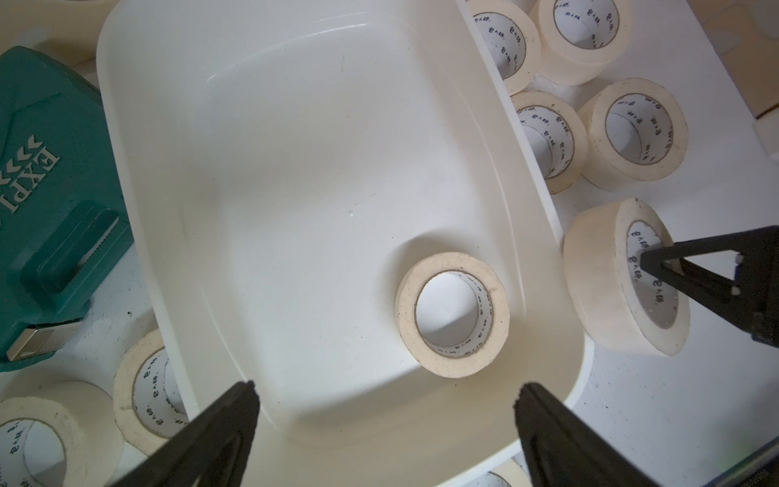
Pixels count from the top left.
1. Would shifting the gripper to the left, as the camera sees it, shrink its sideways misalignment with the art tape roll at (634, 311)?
no
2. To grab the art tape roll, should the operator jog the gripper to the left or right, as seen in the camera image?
right
